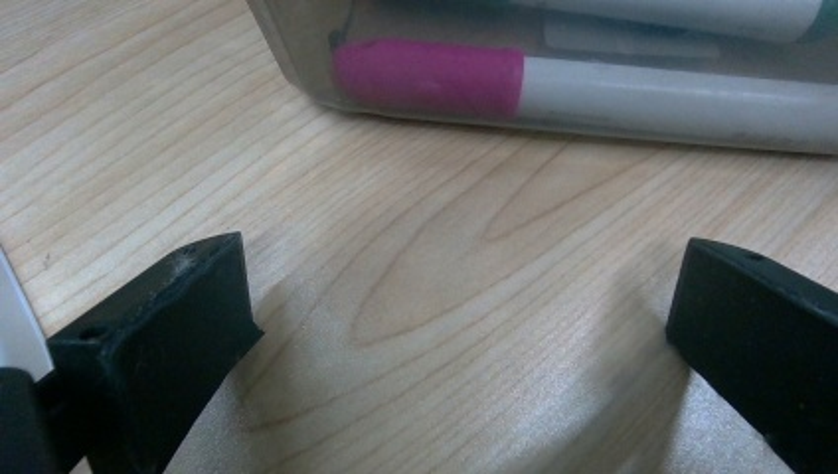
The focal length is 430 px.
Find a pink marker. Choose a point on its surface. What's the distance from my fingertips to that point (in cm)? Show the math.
Where the fingertips would meet: pixel (455, 265), depth ≈ 11.4 cm
Pink marker: pixel (396, 74), depth ≈ 10.5 cm
Ahead = object depth - fingertip depth = 10.5 - 11.4 = -0.9 cm
Right of the fingertips ≈ -1.5 cm
Down from the fingertips ≈ -4.8 cm
Total distance = sqrt(ahead^2 + right^2 + down^2) = sqrt((-0.9)^2 + (-1.5)^2 + (-4.8)^2) = 5.1 cm
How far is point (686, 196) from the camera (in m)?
0.114
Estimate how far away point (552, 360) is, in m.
0.096
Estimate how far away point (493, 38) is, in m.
0.099
